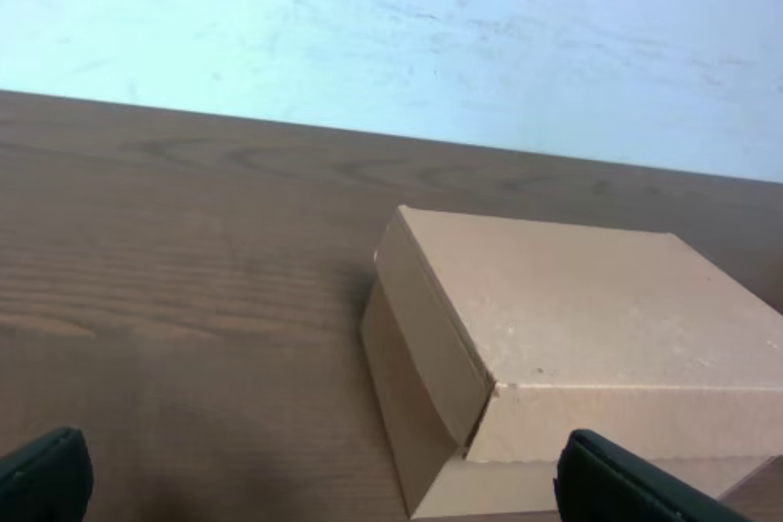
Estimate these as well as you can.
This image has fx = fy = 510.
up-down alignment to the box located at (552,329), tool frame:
down: 1.7 in
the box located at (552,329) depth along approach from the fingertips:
4.5 in
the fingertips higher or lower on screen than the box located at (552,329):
lower
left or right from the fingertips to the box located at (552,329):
right
